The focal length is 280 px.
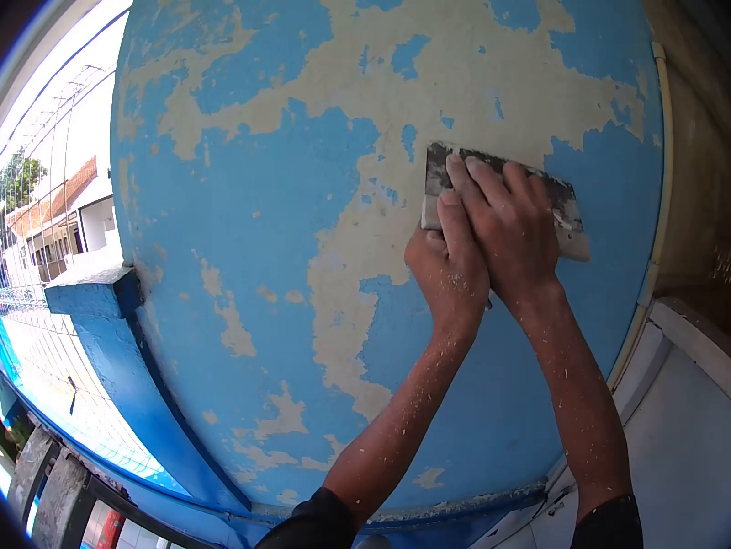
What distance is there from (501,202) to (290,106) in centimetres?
23.2

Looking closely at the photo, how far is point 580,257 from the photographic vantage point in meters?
0.24

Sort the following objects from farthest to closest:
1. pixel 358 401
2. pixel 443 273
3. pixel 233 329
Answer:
pixel 358 401 → pixel 233 329 → pixel 443 273

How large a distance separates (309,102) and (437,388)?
314 millimetres

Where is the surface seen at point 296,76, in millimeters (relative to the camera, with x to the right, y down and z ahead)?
(-77, -211, 240)

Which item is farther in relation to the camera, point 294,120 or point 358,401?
point 358,401

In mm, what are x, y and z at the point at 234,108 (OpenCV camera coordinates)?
(-148, -184, 249)

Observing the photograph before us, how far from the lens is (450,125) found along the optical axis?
0.27m

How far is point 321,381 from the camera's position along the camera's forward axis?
39.3cm

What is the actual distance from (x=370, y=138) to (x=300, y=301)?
20.7 centimetres

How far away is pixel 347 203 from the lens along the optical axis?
0.30 meters

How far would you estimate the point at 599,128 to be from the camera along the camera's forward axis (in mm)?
251

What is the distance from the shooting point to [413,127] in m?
0.27

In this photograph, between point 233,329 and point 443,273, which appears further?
point 233,329

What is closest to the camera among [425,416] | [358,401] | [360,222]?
[425,416]

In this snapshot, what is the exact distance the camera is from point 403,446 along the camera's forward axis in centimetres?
24.5

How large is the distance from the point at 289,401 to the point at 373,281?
0.25 meters

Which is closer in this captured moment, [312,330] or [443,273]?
[443,273]

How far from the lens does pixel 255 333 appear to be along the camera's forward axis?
35.8 centimetres

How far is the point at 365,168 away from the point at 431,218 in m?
0.10

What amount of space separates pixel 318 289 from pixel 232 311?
12.5 centimetres

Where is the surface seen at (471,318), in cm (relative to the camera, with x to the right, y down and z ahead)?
(9.0, 3.7, 22.6)

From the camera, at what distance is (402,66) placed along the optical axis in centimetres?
24.0
